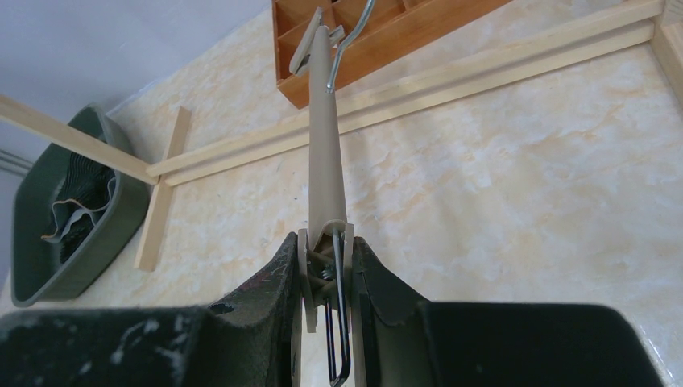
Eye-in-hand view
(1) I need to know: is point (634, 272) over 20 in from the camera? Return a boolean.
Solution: False
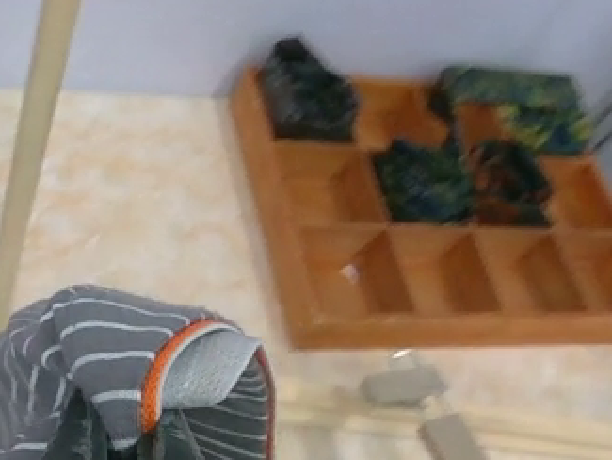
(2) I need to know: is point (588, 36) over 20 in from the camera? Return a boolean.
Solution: True
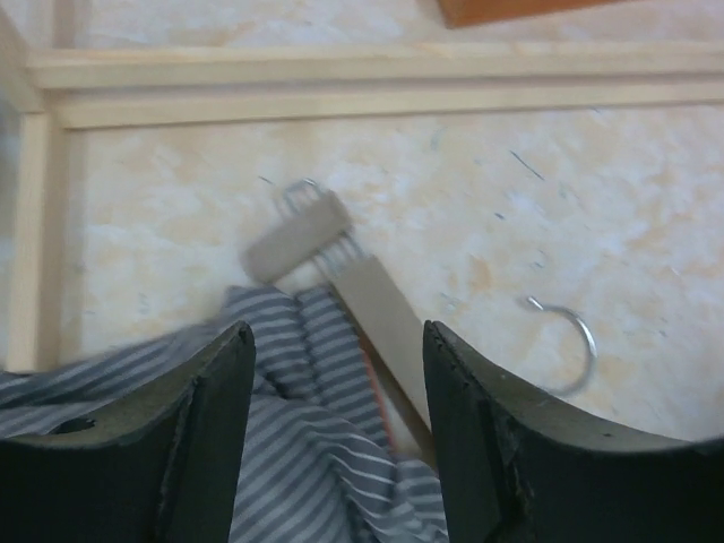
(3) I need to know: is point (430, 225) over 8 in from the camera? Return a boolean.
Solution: True
